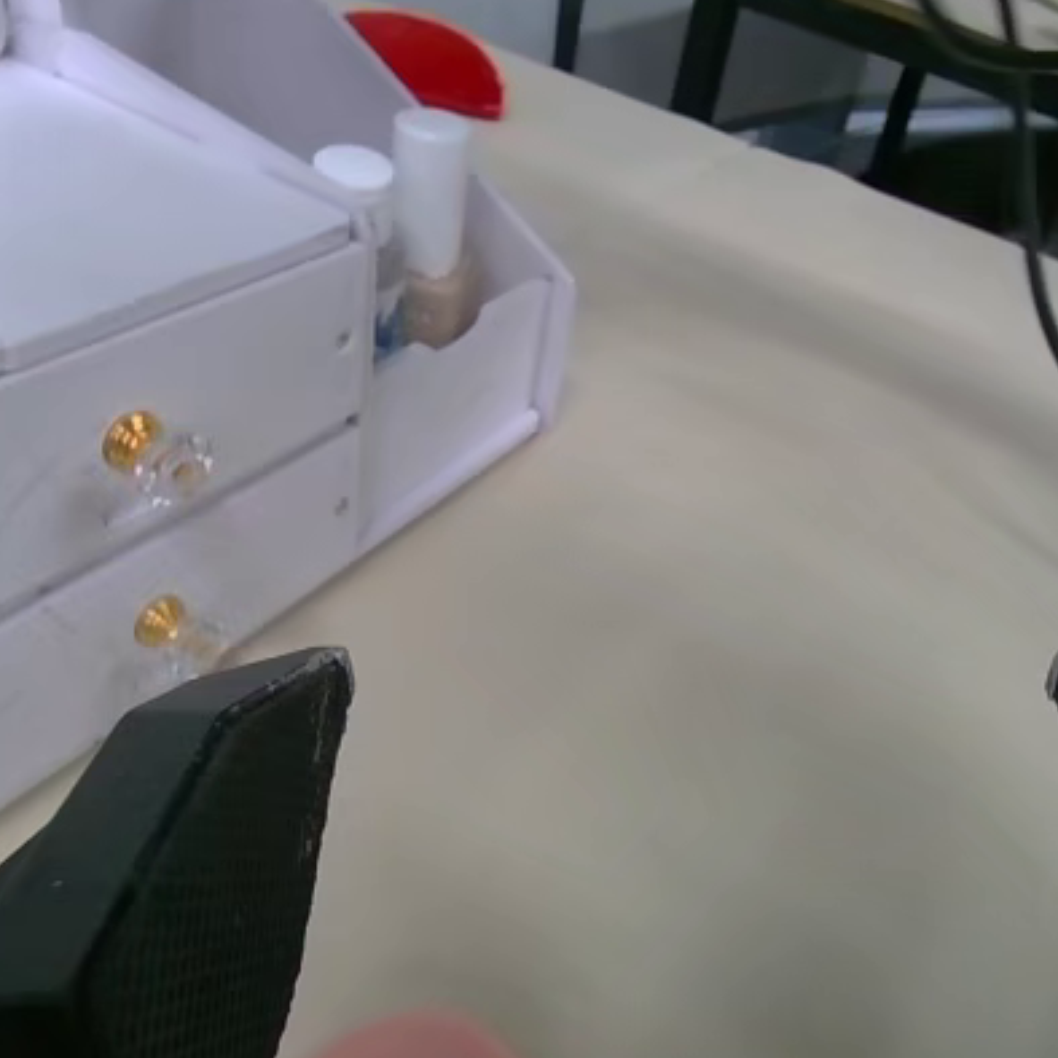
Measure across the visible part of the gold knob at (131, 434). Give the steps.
Physical span ≈ 1.4 cm
Endpoints: (108, 465), (149, 412)
Span in the image = √((149 - 108)² + (465 - 412)²) = 67 px
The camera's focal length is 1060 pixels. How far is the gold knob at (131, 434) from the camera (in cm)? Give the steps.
Depth = focal length × physical span / span in the image = 1060 × 1.4 / 67 = 22.1 cm
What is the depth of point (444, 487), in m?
0.37
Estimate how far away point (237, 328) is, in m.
0.24
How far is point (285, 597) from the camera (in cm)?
30.7
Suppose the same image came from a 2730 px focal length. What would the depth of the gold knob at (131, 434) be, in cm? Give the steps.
Depth = focal length × physical span / span in the image = 2730 × 1.4 / 67 = 57.0 cm
